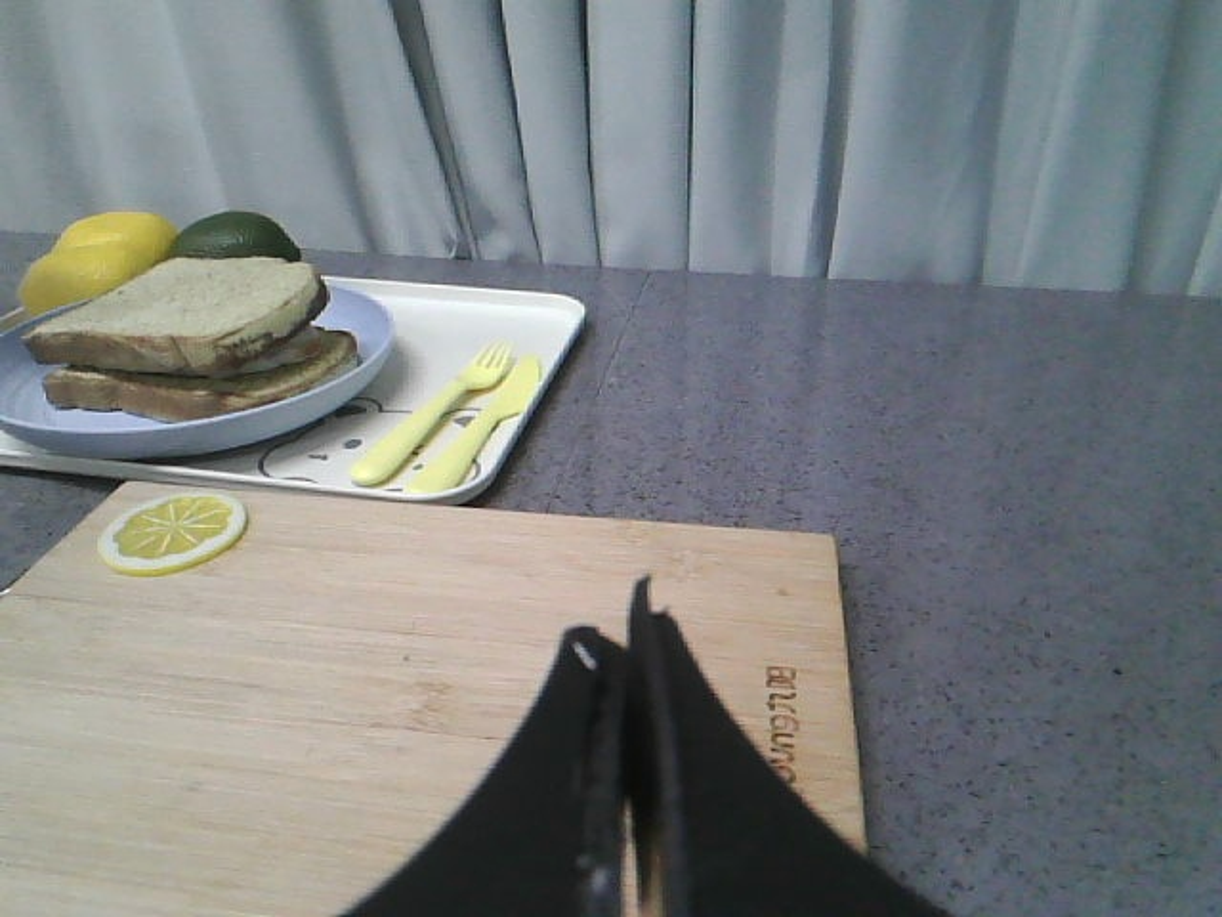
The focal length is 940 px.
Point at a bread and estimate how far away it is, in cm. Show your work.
Pixel: (197, 316)
Edges: (52, 317), (314, 317)
Size in pixels = 314 - 52 = 262 px
True size ~ 15.3 cm
Depth = focal length * true size / size in pixels = 940 * 15.3 / 262 = 54.9 cm
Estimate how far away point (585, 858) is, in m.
0.07
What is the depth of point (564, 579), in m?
0.38
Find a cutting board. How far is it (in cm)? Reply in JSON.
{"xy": [239, 734], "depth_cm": 31.4}
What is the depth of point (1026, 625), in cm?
38.3
